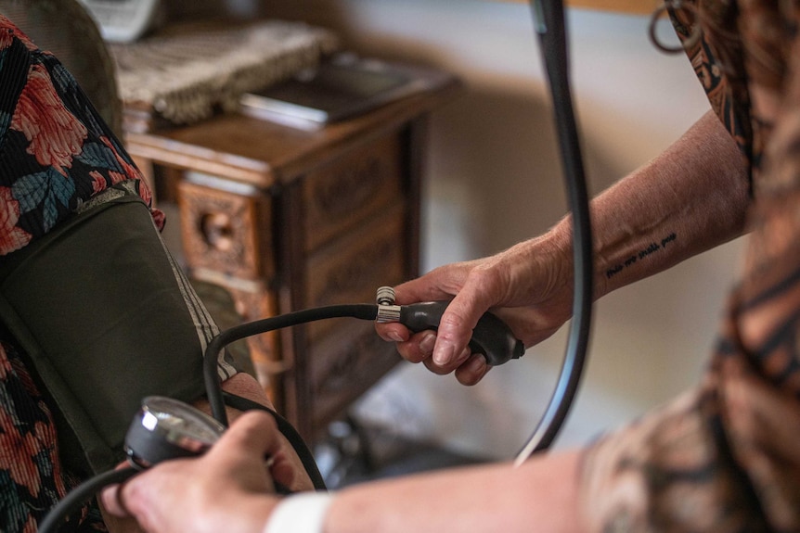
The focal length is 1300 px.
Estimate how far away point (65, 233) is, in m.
0.846
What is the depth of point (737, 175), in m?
0.926
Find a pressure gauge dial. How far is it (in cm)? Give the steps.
Position in the image: (169, 432)
Endpoints: (125, 438), (221, 424)
Span in the image = sqrt((221 - 125)^2 + (438 - 424)^2) = 97 px
Real span ≈ 5.5 cm
Depth = focal length * real span / span in the image = 1300 * 5.5 / 97 = 73.7 cm
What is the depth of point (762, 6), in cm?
67.2
